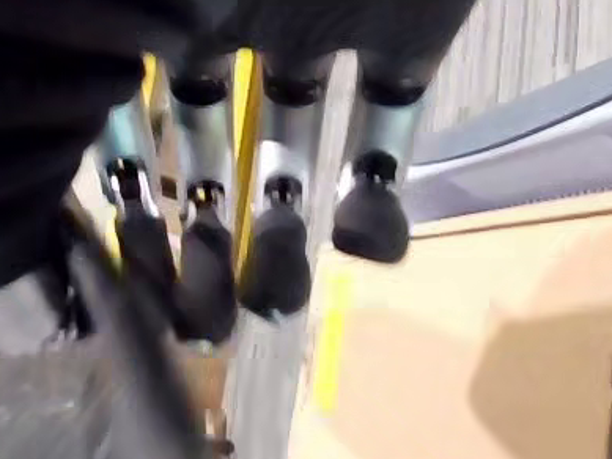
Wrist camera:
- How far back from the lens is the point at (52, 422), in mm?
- 127 mm
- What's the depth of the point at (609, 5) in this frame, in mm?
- 972 mm
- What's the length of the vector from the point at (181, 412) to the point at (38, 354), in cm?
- 9.1 cm
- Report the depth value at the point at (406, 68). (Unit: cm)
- 11.7 cm
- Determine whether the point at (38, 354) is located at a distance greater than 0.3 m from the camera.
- no
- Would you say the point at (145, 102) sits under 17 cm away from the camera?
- yes
